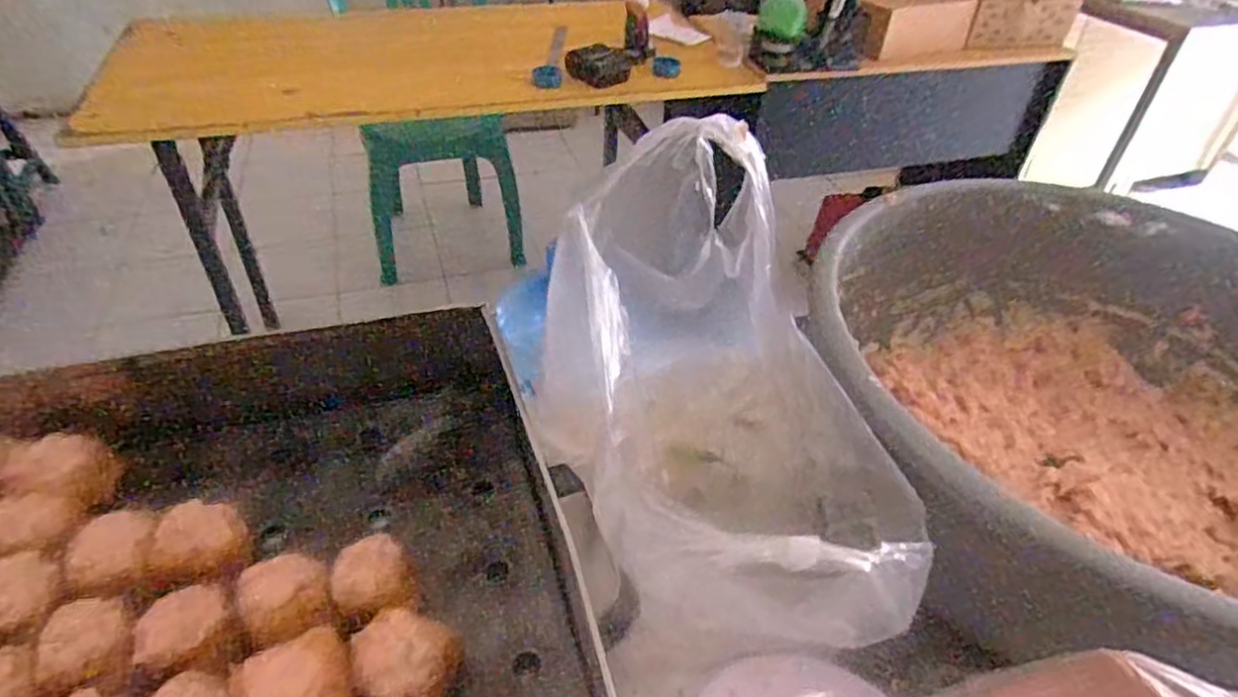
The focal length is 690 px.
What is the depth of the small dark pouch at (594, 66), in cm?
136.1
